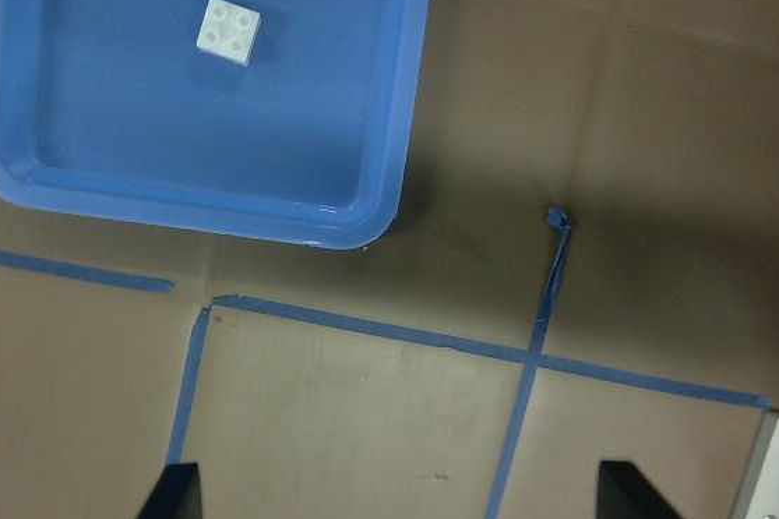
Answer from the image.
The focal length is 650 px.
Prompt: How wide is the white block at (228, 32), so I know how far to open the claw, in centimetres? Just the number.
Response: 3.2

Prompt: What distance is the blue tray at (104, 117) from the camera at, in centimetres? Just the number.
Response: 42.4

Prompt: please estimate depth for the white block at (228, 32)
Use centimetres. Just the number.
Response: 40.5

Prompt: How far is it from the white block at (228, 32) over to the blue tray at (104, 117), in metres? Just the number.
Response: 0.100

